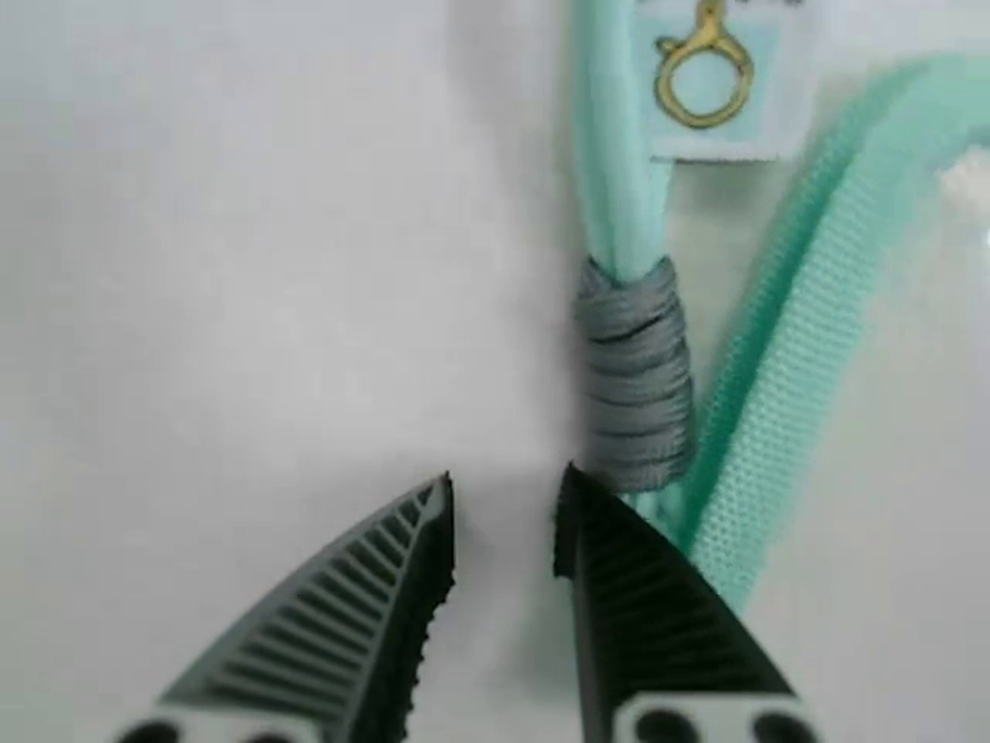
(1) I'm curious how long the grey wrap is.
a. 4.0 cm b. 7.6 cm
Solution: a. 4.0 cm
(2) Estimate the grey wrap's real width, not how big it looks in the image.
a. 2.0 cm b. 3.6 cm
Solution: a. 2.0 cm
(3) Give me the range from the camera to the gold clasp.
a. 11.5 cm b. 21.9 cm
Solution: a. 11.5 cm
